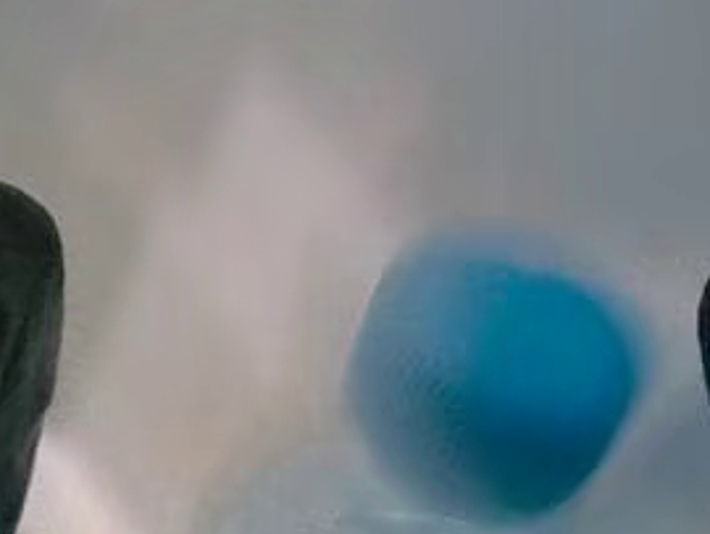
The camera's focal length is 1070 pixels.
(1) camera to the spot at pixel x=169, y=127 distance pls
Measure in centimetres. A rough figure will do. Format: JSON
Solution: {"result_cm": 22}
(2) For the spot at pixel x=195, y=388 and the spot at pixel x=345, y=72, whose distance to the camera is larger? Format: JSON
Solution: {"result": "spot at pixel x=195, y=388"}
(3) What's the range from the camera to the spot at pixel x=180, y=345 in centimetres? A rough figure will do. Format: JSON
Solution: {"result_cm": 24}
